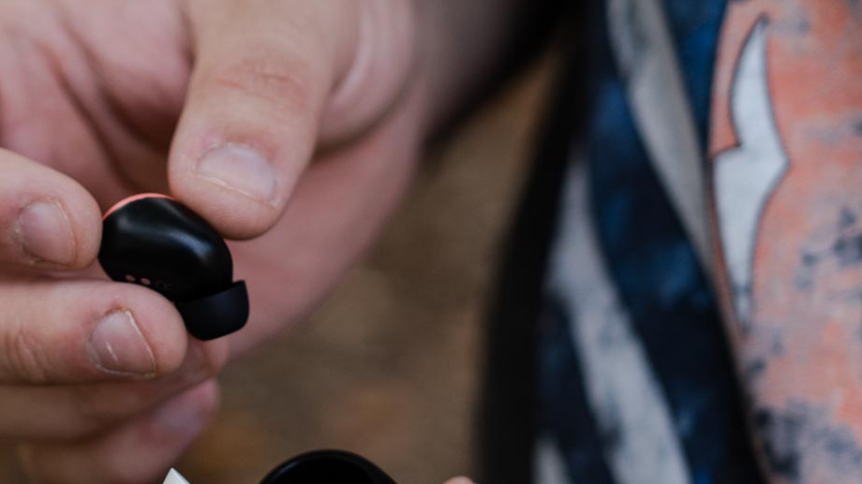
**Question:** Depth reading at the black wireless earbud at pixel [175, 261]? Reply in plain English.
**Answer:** Approximately 23 cm.

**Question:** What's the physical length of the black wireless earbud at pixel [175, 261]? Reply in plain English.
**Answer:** close to 3 cm

